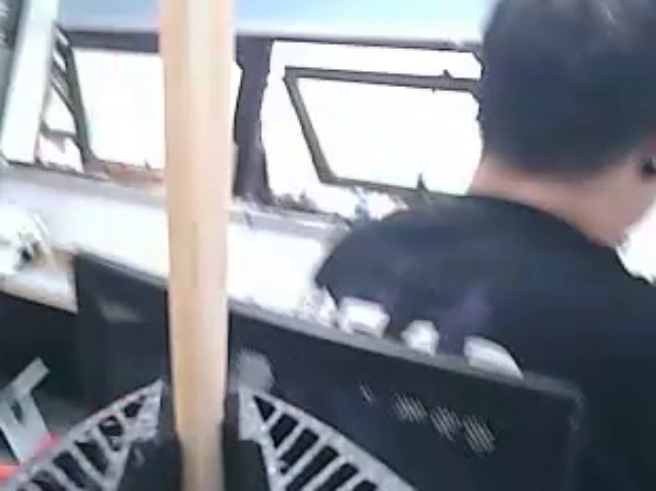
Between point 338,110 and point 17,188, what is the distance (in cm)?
105.1

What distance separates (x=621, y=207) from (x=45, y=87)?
251.9cm

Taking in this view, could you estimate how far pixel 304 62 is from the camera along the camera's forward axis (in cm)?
247.5

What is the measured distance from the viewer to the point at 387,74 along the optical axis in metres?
2.387

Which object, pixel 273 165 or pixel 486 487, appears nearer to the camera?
pixel 486 487

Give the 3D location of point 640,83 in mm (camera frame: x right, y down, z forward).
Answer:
(233, -121, 724)

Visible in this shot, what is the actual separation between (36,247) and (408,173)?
949mm

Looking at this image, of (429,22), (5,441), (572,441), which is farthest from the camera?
(429,22)

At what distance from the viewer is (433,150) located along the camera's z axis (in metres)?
2.342

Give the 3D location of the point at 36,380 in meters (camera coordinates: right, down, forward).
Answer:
(-0.593, 0.275, 1.913)

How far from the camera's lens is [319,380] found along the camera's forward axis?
0.650m

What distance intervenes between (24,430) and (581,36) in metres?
1.394

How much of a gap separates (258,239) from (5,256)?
2.136ft

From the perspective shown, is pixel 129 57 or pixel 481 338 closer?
pixel 481 338

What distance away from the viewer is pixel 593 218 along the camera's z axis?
30.31 inches

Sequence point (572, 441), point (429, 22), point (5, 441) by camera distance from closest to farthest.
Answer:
point (572, 441) → point (5, 441) → point (429, 22)

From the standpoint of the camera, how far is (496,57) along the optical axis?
76.4 centimetres

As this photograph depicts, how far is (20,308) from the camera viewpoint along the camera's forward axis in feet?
7.295

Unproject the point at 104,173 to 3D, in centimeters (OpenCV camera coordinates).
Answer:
(-66.1, -21.2, 278.6)

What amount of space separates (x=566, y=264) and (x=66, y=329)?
167.0 cm

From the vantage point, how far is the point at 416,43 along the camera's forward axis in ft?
7.651

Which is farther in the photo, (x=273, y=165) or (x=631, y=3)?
(x=273, y=165)

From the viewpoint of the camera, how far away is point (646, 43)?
72.0cm
